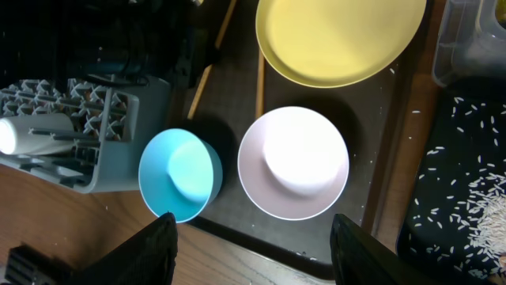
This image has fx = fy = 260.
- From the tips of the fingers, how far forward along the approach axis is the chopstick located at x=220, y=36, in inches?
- 12.8 inches.
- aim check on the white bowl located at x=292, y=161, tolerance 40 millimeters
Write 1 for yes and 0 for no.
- 0
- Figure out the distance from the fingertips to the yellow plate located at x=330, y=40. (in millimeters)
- 279 millimeters.
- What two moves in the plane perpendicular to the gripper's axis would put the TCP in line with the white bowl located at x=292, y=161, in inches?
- 2.0 inches right, then 3.1 inches down.
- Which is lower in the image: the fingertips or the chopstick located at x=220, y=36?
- The fingertips.
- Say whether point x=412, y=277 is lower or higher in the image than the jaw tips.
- Lower.
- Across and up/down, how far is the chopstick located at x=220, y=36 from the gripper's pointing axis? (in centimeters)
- 4.6 centimeters left, then 5.5 centimeters up.
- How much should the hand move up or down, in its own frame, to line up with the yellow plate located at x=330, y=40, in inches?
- 2.1 inches up.
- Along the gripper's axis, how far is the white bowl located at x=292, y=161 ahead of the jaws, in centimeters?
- 20.1 centimeters.
